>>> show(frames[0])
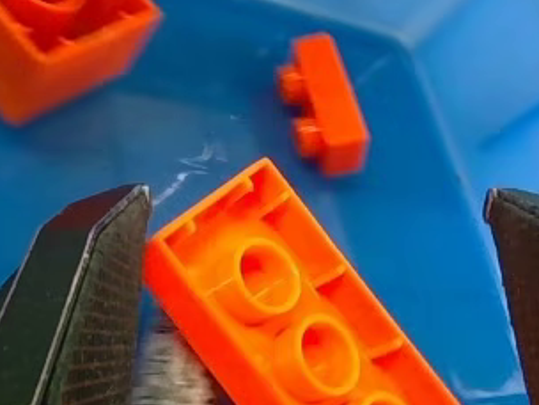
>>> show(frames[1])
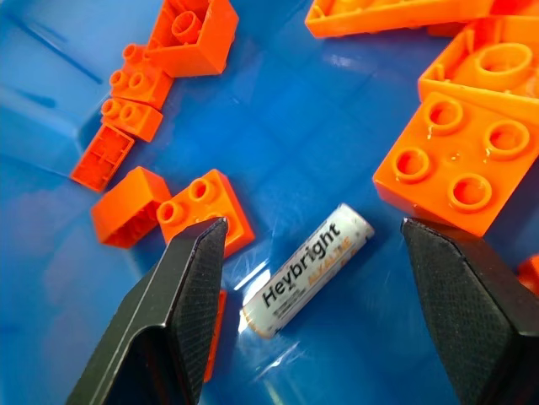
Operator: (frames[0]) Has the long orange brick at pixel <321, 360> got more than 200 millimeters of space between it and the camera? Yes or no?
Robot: no
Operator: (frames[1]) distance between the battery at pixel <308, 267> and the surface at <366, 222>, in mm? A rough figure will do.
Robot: Estimated: 23 millimeters.
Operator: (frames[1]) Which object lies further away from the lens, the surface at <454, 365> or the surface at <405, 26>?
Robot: It's the surface at <405, 26>.
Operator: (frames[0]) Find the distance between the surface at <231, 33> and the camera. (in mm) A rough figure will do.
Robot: The depth is 183 millimeters.
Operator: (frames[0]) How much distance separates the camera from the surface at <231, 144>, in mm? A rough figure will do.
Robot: The surface at <231, 144> sits about 162 millimeters away.
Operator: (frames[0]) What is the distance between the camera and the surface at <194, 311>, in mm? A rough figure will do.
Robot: The depth is 116 millimeters.
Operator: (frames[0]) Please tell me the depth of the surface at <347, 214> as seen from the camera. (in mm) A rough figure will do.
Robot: I'd say 171 millimeters.
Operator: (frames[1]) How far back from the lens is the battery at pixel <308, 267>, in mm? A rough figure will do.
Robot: Somewhere near 105 millimeters.
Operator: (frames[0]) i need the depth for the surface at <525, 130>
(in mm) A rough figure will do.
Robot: Estimated at 186 millimeters.
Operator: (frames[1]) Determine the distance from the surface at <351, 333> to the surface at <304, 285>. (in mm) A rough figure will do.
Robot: 21 millimeters or so.
